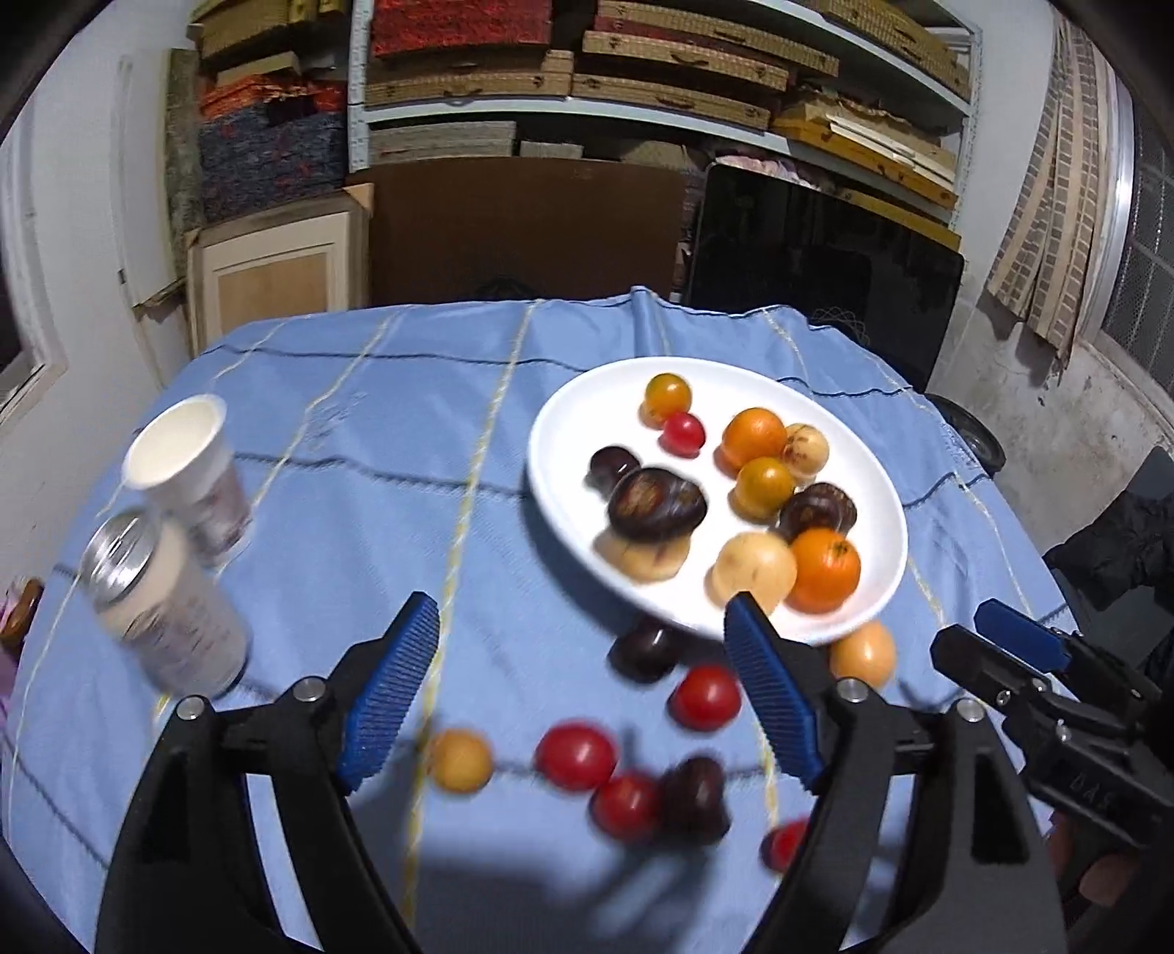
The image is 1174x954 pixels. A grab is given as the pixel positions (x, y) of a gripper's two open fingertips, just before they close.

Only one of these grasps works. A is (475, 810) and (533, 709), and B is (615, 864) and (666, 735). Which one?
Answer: B

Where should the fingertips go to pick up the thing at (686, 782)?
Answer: [[599, 858], [643, 748]]

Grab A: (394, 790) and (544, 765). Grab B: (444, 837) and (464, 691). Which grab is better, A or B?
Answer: B

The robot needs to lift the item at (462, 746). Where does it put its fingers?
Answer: [[418, 799], [508, 732]]

